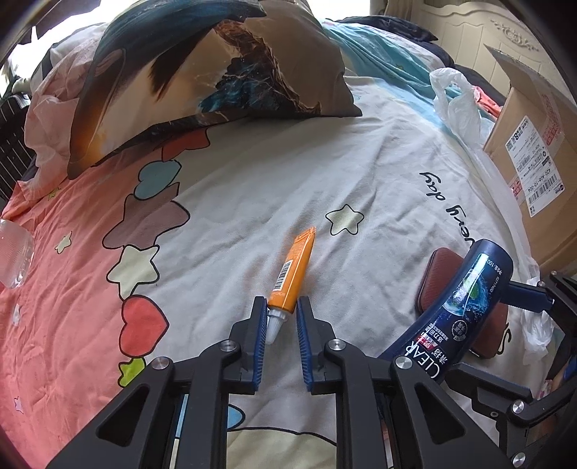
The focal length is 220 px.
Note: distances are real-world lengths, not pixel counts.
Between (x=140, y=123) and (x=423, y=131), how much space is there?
37.7cm

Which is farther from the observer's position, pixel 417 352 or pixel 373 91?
pixel 373 91

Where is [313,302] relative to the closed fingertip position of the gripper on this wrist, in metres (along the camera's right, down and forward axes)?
(0.022, 0.001, 0.011)

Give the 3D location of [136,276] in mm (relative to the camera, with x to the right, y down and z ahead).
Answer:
(-117, 24, 153)

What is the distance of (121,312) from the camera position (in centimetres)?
13.8

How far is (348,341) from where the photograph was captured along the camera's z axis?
0.420 feet

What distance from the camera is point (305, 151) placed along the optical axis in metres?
0.214

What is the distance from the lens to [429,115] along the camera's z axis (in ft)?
0.928

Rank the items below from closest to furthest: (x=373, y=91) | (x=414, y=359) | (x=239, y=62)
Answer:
(x=414, y=359)
(x=239, y=62)
(x=373, y=91)

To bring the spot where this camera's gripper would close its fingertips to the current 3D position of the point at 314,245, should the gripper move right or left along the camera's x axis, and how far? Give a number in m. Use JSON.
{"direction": "right", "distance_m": 0.025}

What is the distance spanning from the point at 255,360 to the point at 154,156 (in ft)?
0.839

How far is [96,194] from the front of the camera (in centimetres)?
19.9

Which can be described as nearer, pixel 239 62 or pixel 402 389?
pixel 402 389

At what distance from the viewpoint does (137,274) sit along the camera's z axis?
0.154m

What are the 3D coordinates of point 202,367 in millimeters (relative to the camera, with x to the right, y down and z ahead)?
(-27, 42, 65)

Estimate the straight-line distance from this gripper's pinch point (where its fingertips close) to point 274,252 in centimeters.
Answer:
4.3

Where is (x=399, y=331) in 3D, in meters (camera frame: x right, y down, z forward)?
(0.081, 0.057, 0.128)

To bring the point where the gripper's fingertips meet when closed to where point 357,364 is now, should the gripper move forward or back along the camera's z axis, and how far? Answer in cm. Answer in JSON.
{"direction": "back", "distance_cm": 6.3}

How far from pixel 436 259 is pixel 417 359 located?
80 millimetres

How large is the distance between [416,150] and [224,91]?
0.774 ft

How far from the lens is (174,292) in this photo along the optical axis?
147 mm

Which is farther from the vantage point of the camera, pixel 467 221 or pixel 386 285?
pixel 467 221

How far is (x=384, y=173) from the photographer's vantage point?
0.647 ft

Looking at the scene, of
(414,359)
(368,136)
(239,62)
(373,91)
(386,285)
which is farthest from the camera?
(373,91)

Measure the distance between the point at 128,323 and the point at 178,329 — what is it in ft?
0.152

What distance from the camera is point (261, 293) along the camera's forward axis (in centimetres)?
14.6

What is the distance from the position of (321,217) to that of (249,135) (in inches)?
5.50
